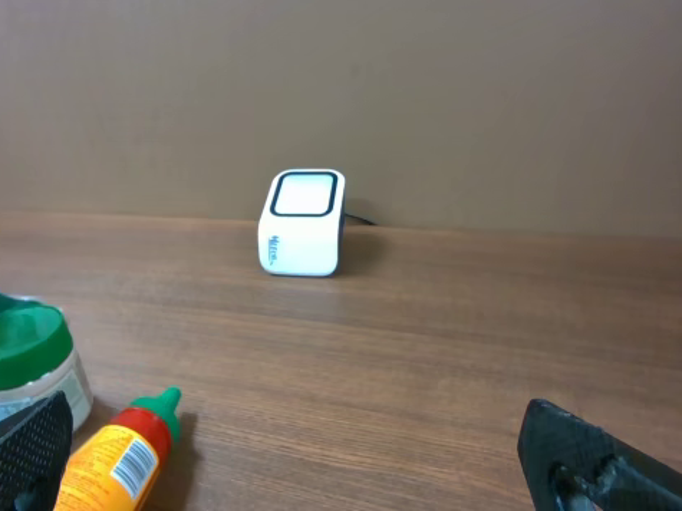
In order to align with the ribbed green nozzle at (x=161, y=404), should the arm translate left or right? Left
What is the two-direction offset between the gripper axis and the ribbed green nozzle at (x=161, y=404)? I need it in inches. 3.6 inches left, then 6.0 inches down
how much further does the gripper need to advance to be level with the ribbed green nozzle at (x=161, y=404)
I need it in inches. 6.7 inches
